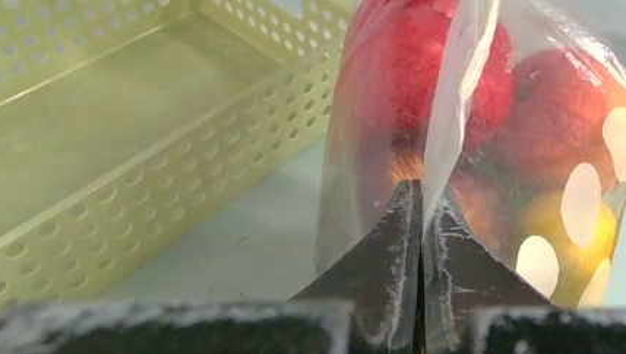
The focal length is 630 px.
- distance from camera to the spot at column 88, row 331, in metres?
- 0.037 metres
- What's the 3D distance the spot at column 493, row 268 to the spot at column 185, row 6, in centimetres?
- 49.9 centimetres
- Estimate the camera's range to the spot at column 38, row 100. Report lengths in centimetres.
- 49.1 centimetres
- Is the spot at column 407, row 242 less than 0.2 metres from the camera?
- yep
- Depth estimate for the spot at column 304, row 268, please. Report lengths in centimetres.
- 38.1 centimetres
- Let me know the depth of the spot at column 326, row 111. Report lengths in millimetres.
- 435 millimetres
